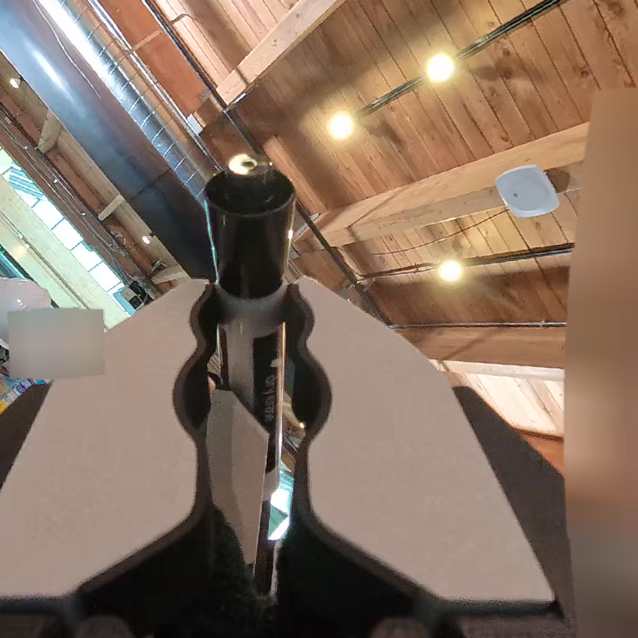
| the surface at [339, 453] depth (feet) | 0.3 |
| measured depth of the surface at [193, 290] (feet) | 0.4 |
| the surface at [539, 416] depth from viewpoint (feet) | 14.7 |
| depth to the surface at [115, 87] (feet) | 12.3 |
| distance from the surface at [343, 126] to the surface at [539, 416] (feet) | 8.5 |
